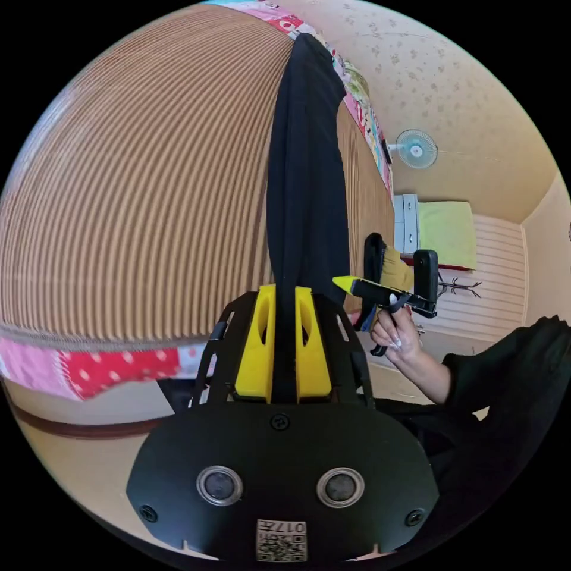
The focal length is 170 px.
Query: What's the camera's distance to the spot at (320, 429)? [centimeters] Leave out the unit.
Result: 4
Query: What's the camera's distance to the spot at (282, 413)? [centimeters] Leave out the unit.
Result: 5
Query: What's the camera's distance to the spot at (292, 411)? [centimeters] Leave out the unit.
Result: 5
